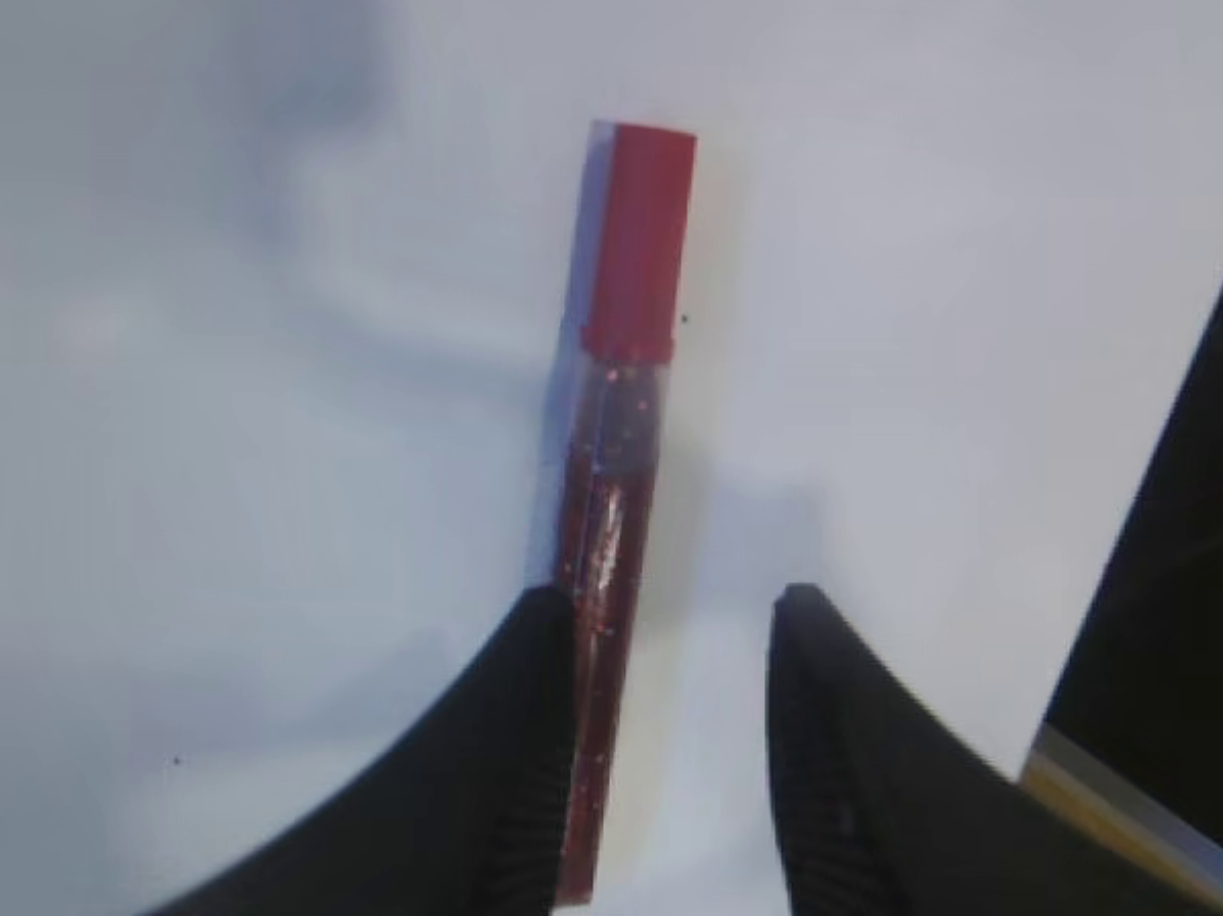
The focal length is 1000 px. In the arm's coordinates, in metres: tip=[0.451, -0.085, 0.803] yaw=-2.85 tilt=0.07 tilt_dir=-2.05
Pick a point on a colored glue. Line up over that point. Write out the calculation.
Colored glue: at (618, 467)
Going straight down, the gripper lands at: (660, 526)
Error right in the image: about -0.006 m
Error up in the image: about 0.011 m
Image right, in the arm's axes = (cos(yaw), sin(yaw)) = (cos(-2.85), sin(-2.85)) = (-0.958, -0.287)
Image up, in the arm's axes = (-sin(yaw), cos(yaw)) = (0.287, -0.958)
Move = error right * image right + error up * image up = -0.006 * (-0.958, -0.287) + 0.011 * (0.287, -0.958) = (0.009, -0.009) m
New position = tip + move = (0.451, -0.085) + (0.009, -0.009) = (0.460, -0.094) m
Distance to move = sqrt(0.009^2 + (-0.009)^2) = 0.013 m
Already lined up (within 0.02 m)? 0.013 < 0.02, so yes
